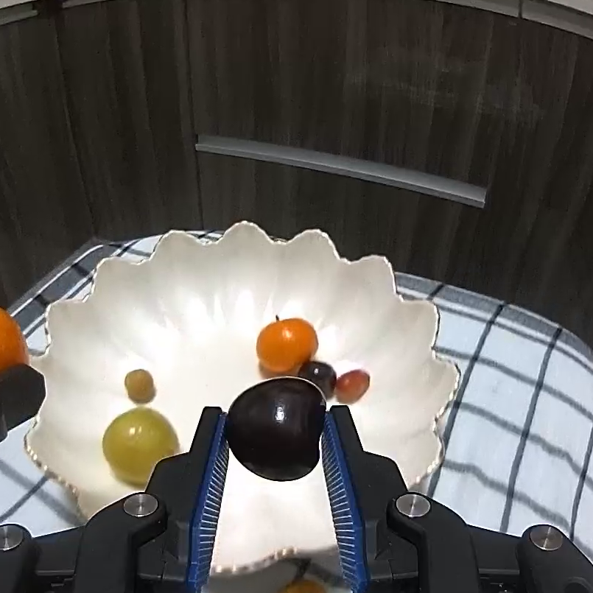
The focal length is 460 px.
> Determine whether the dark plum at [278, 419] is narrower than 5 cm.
yes
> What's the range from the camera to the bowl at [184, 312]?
roughly 38.1 cm
